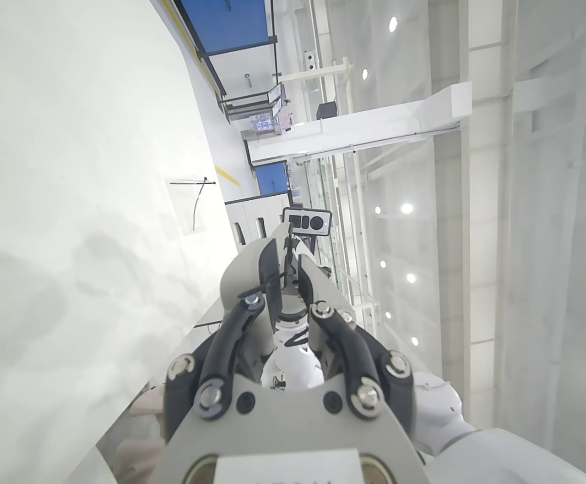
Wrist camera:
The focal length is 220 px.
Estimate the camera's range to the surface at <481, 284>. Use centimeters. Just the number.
273.1
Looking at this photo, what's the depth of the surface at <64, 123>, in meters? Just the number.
0.176
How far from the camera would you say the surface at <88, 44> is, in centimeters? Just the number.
21.1
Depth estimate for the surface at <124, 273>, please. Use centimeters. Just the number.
21.3
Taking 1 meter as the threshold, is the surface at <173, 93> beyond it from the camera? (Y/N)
N
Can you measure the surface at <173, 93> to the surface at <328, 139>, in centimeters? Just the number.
374.1
